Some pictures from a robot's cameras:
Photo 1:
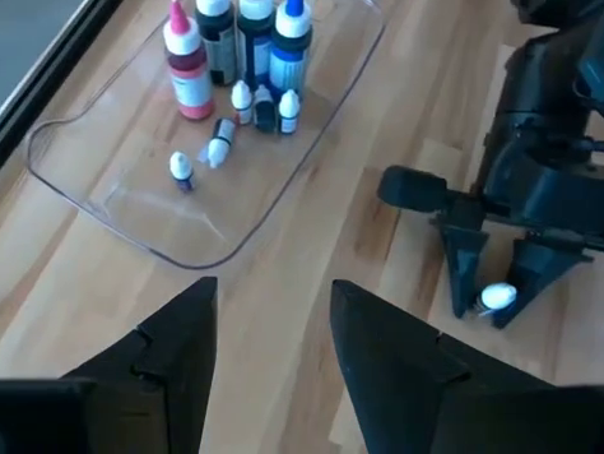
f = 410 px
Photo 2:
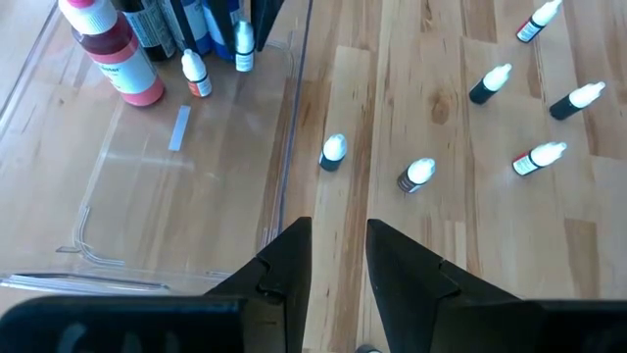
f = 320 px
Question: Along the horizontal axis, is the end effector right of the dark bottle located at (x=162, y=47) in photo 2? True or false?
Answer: true

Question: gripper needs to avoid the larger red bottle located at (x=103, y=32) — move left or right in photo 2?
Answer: right

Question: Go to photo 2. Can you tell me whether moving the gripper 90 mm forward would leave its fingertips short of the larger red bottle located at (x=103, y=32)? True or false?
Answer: true

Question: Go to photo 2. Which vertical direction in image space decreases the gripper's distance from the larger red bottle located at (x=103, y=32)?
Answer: up

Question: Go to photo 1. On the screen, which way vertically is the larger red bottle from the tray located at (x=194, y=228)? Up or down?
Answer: up

